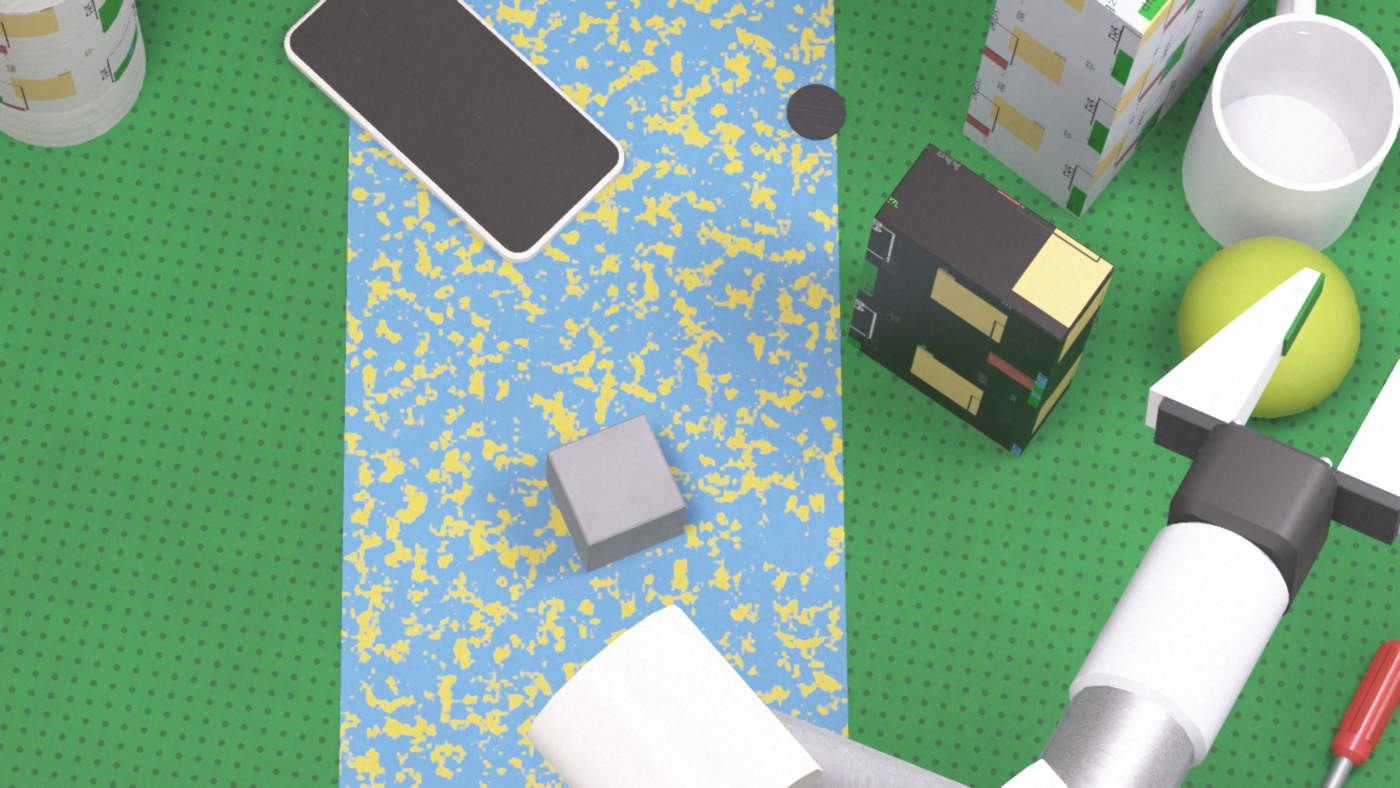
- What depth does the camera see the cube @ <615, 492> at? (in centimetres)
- approx. 180 centimeters
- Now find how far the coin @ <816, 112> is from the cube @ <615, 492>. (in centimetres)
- approx. 21 centimeters
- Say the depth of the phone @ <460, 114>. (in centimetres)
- approx. 189 centimeters
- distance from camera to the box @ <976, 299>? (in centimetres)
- approx. 173 centimeters
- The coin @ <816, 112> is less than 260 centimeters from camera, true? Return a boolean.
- true
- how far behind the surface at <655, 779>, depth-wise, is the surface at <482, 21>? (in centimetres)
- approx. 63 centimeters
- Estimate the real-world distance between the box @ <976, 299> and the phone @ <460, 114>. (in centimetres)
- approx. 28 centimeters
